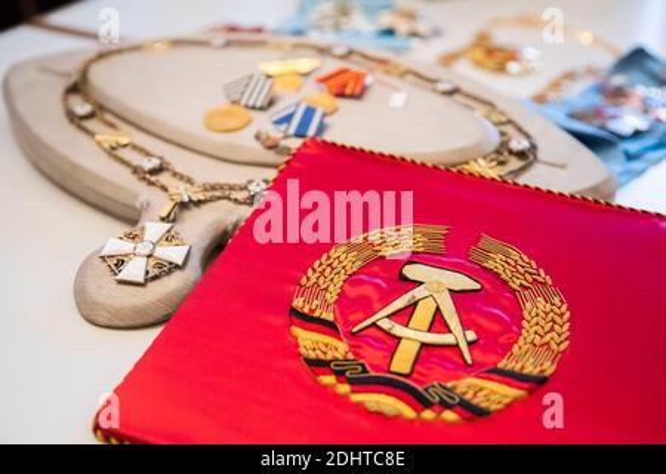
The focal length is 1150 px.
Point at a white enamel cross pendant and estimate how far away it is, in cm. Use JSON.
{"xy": [145, 254], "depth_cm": 70.9}
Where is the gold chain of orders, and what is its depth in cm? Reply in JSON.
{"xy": [122, 142], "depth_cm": 81.3}
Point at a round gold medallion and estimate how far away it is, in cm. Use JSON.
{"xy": [227, 119], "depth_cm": 82.3}
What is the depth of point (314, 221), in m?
0.73
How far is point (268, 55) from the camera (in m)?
0.92
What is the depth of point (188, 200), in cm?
75.4
